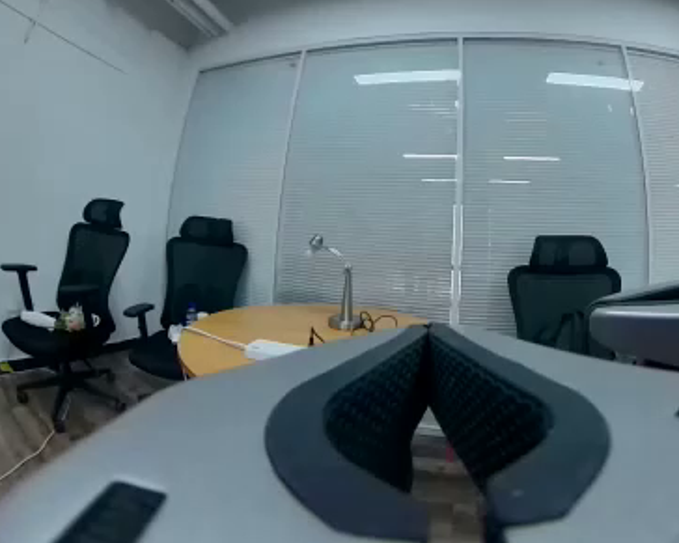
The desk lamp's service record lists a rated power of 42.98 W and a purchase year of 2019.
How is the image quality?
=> Slightly soft, with wide-angle distortion
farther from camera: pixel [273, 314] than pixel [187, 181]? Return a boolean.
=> False
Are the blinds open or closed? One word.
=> Closed
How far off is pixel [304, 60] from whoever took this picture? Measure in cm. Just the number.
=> 163
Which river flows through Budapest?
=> The Danube
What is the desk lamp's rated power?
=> The desk lamp's rated power is 42.98 W.
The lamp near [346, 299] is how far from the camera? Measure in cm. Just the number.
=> 123
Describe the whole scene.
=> A wide-angle view shows an office-like room with black mesh chairs around a light wooden table holding a metallic desk lamp and a white power strip. Behind them is a glass partition with blinds, and a grey and black gripper fills the foreground.
